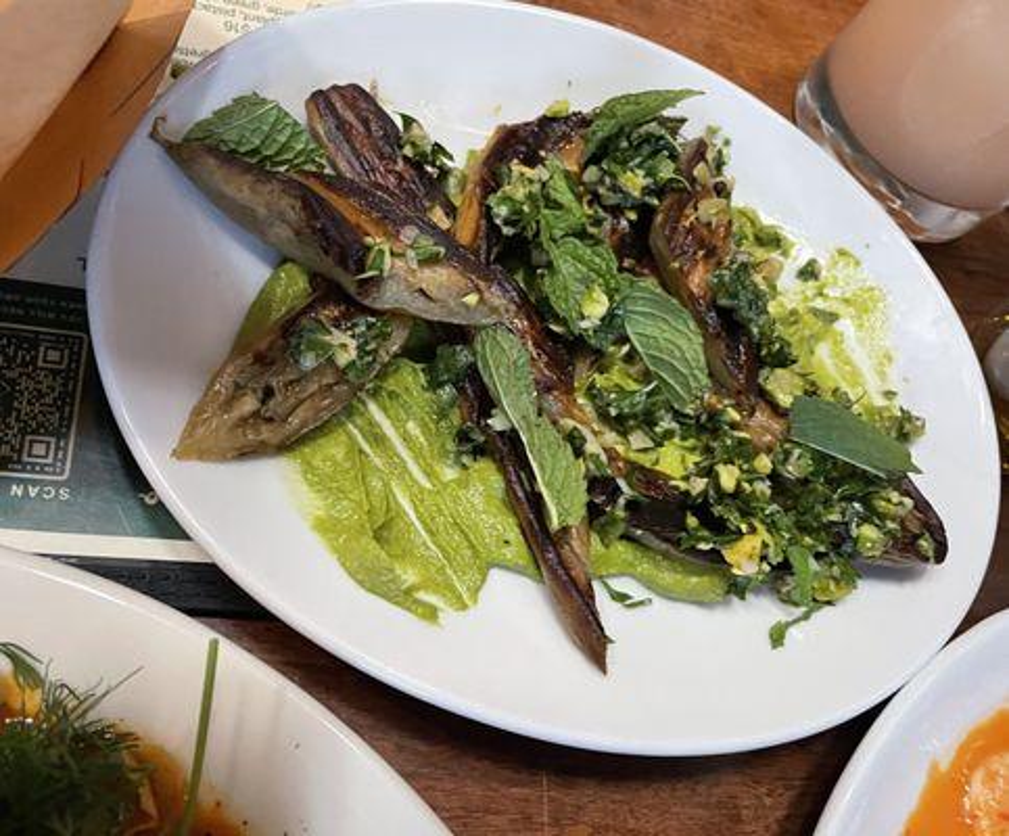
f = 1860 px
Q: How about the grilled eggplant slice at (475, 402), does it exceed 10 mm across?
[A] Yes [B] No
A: A
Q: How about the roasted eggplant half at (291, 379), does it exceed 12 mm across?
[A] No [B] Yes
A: B
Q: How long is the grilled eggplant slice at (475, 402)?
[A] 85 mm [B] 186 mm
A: B
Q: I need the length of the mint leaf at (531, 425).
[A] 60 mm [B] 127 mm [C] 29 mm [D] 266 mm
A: A
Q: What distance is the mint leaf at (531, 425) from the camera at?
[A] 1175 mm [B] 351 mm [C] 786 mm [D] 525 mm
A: D
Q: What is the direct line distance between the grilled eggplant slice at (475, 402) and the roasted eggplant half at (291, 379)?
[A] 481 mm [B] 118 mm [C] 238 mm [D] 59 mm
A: D
